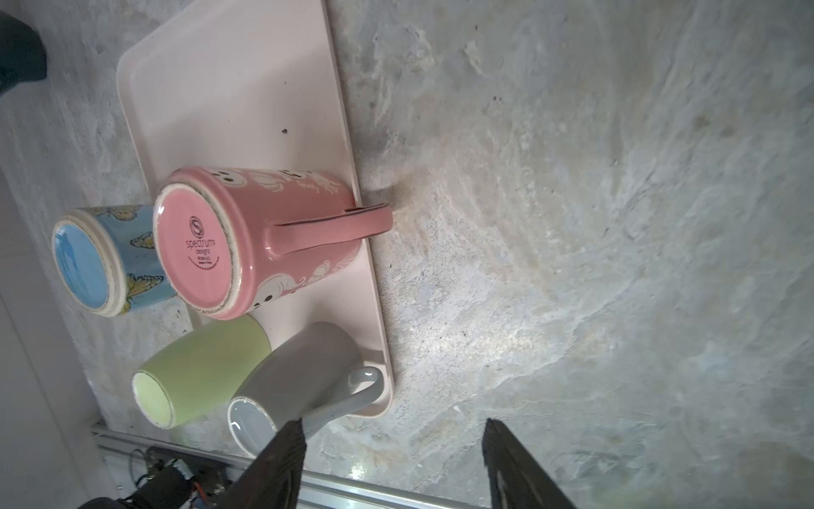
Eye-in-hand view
Question: Which way is the pink mug near (252, 232), left or right of the gripper jaws?
A. right
B. left
Answer: B.

Question: camera image wise should i go up or down to be aiming at the beige tray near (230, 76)
A. up
B. down
Answer: A.

Question: From where this photo was taken, how far away is the light green mug near (193, 375)?
A. 266 mm
B. 549 mm
C. 1135 mm
Answer: A.

Question: How far ahead of your fingertips is the pink mug near (252, 232), counting only the way the gripper faces?
A. 168 mm
B. 84 mm
C. 119 mm
D. 236 mm
Answer: B.

